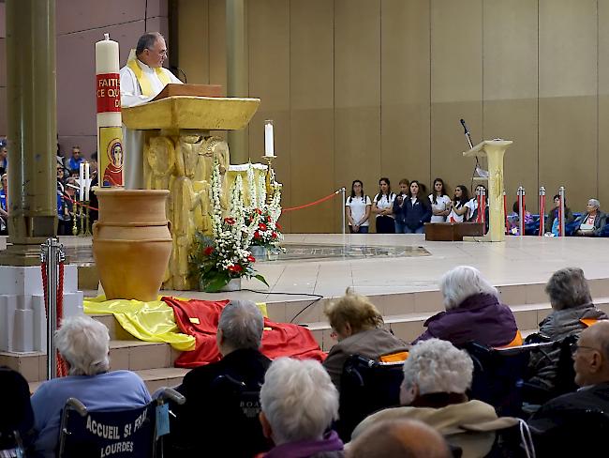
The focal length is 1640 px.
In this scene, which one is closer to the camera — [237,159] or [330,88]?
[237,159]

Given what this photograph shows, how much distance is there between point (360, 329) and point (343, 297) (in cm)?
14

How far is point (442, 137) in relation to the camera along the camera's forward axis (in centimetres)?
2566

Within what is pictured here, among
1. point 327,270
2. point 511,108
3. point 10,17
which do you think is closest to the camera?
point 10,17

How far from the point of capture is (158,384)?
8.52 meters

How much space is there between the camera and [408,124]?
26.1 meters

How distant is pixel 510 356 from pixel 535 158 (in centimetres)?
1869

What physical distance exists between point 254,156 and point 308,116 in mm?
1224

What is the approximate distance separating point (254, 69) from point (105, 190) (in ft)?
58.2

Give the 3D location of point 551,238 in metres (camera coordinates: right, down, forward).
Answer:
(3.20, 0.13, 21.33)

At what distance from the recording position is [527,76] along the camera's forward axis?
2468 centimetres

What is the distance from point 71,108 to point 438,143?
5.87m

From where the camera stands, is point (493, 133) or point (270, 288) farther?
point (493, 133)

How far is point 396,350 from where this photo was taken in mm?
6226

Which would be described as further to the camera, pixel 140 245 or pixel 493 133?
pixel 493 133

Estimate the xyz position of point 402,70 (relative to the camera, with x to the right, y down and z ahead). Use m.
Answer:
(1.55, -2.50, 26.05)

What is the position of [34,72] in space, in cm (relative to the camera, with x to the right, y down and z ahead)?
(-140, -81, 854)

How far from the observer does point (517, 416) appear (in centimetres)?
639

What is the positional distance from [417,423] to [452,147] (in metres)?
23.2

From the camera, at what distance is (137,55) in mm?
11537

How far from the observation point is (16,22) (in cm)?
855

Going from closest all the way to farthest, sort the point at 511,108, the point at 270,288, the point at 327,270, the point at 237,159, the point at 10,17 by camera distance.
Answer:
the point at 10,17 < the point at 270,288 < the point at 327,270 < the point at 237,159 < the point at 511,108

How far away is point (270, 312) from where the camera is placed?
1030 centimetres
